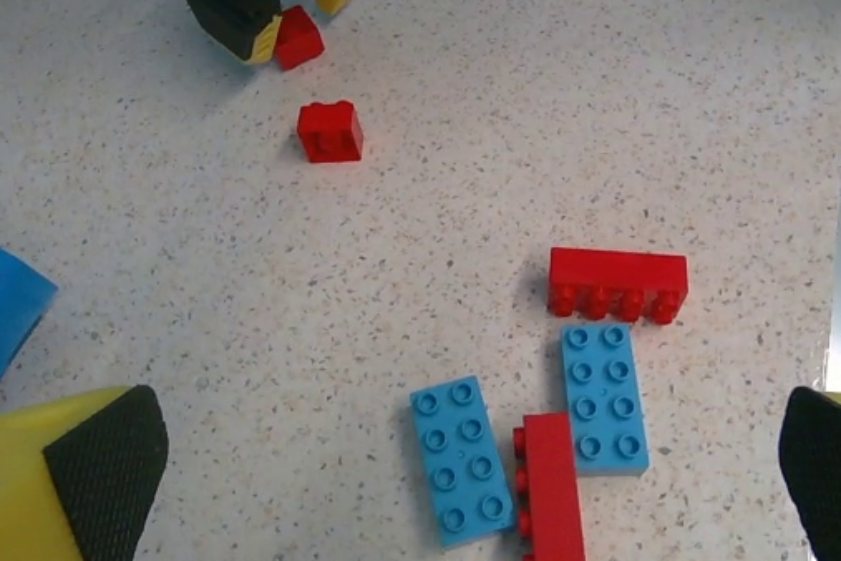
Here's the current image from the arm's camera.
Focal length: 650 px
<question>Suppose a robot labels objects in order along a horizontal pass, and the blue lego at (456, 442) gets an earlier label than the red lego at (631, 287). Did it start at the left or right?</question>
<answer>left</answer>
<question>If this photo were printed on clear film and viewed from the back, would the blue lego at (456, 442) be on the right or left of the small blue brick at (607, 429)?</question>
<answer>right</answer>
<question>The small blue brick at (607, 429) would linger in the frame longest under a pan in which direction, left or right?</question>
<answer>right</answer>
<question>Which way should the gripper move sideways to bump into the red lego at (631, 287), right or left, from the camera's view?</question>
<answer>right</answer>
